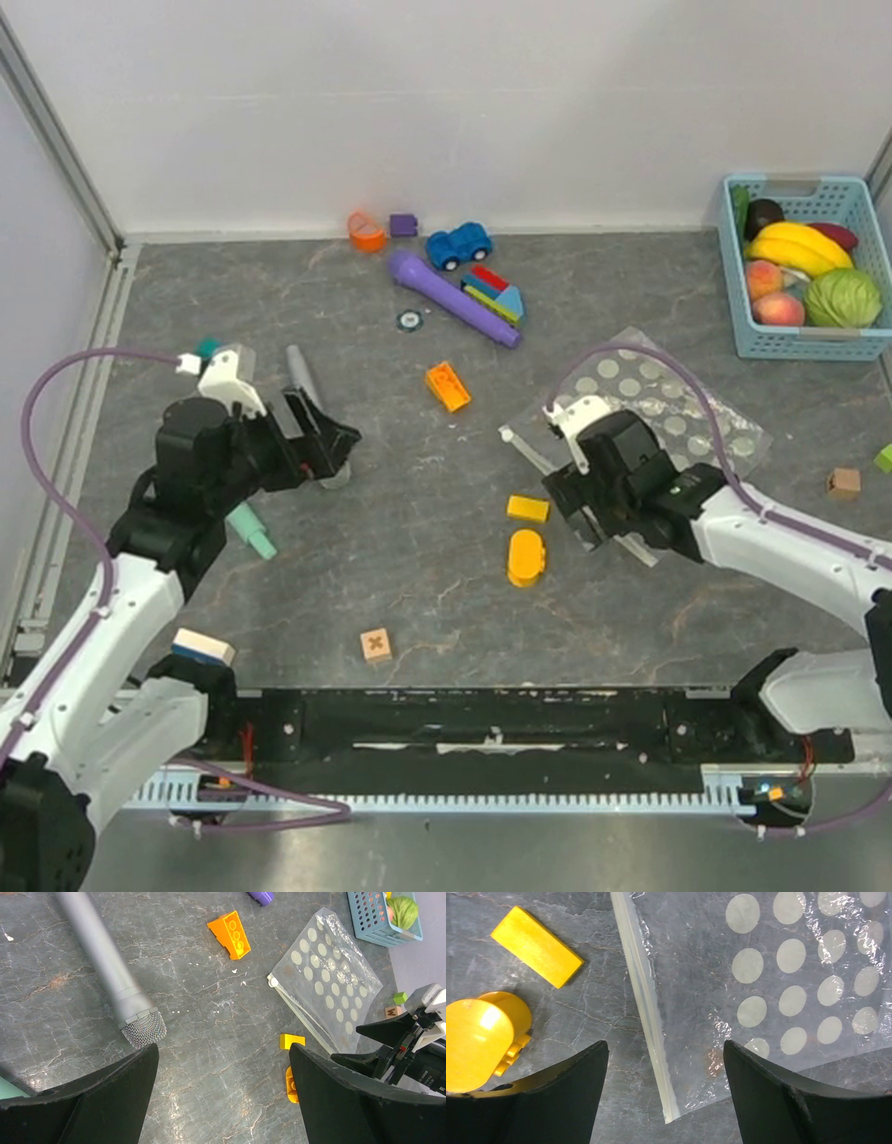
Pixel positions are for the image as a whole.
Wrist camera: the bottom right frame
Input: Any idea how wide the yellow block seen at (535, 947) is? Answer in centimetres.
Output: 2.6 cm
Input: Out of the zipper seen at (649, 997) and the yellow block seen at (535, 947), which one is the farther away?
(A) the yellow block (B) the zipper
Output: (B) the zipper
